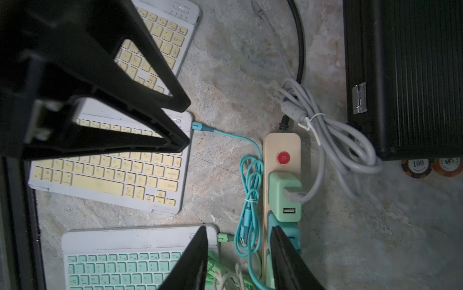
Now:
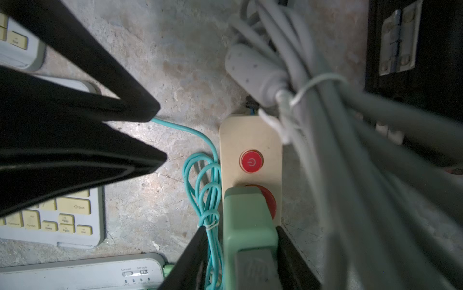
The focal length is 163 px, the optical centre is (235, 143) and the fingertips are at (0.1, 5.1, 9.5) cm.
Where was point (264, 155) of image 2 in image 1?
[290, 155]
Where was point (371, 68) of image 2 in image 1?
[349, 110]
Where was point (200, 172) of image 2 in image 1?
[249, 165]
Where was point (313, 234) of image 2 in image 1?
[321, 216]
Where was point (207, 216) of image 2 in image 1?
[252, 192]
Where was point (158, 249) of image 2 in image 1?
[214, 221]
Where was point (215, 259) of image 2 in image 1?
[255, 221]
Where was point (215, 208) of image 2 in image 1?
[257, 188]
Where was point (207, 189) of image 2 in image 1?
[253, 176]
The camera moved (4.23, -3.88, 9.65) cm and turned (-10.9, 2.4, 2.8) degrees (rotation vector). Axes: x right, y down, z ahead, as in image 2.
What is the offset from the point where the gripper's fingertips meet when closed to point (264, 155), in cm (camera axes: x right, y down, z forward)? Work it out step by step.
Match in image 1: (290, 155)
Lens distortion: small
Without the rotation = (290, 155) rotated by (10.9, -2.4, -2.8) degrees = (283, 121)
Disparity in y = 121 − 155 = -34 px
Pixels from centre = 121 − 143 = -22 px
Depth = (focal length × move down − pixels from centre × move ahead) / disparity = (163 × (-3.88) − (-22) × 9.65) / (-34) = (-632.44 − (-212.3)) / (-34) = -420.14 / (-34) = 12.4 cm
Right of the camera = (x − centre x) × depth / focal length = (264 − 235) × 12.4 / 163 = 2.2 cm
Down from the camera = (y − centre y) × depth / focal length = (155 − 143) × 12.4 / 163 = 0.9 cm
From the fingertips = (right, down, depth) − fingertips = (2.2, 0.9, 12.4) − (0.1, 5.1, 9.5) = (2.1, -4.2, 2.9) cm
Between the fingers? no
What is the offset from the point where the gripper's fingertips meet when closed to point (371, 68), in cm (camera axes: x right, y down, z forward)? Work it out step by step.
Match in image 1: (349, 110)
Lens distortion: small
Without the rotation = (349, 110) rotated by (10.9, -2.4, -2.8) degrees = (343, 72)
Disparity in x = 343 − 371 = -28 px
Pixels from centre = 343 − 235 = 108 px
Depth = (focal length × move right − pixels from centre × move ahead) / disparity = (163 × 4.23 − 108 × 9.65) / (-28) = (689.49 − 1042.2) / (-28) = -352.71 / (-28) = 12.6 cm
Right of the camera ≈ 10.5 cm
Down from the camera ≈ -5.3 cm
From the fingertips = (right, down, depth) − fingertips = (10.5, -5.3, 12.6) − (0.1, 5.1, 9.5) = (10.4, -10.4, 3.1) cm
Between the fingers? no
